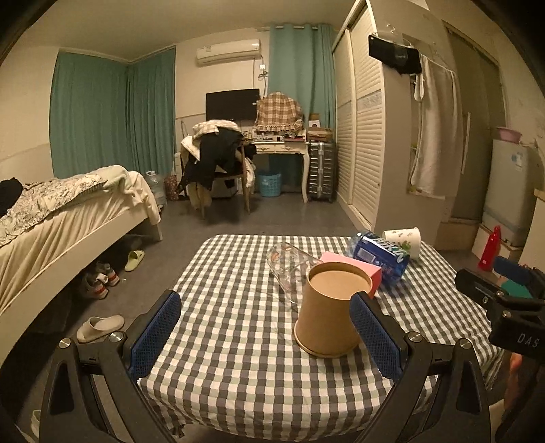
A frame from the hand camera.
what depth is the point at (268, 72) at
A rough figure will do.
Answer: Approximately 2.2 metres.
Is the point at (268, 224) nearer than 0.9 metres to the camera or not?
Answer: No.
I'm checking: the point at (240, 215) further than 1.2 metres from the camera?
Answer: Yes.
